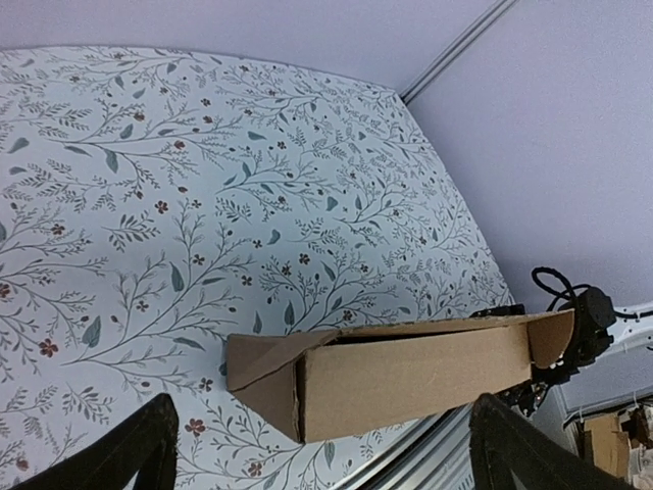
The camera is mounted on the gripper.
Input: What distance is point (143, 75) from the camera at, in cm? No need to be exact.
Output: 46 centimetres
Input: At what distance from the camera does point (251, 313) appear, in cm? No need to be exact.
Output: 39 centimetres
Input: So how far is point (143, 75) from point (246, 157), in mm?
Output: 222 millimetres
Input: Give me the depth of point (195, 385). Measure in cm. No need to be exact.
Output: 32 centimetres
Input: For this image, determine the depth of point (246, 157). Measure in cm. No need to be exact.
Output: 50 centimetres
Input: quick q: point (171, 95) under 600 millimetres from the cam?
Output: Yes
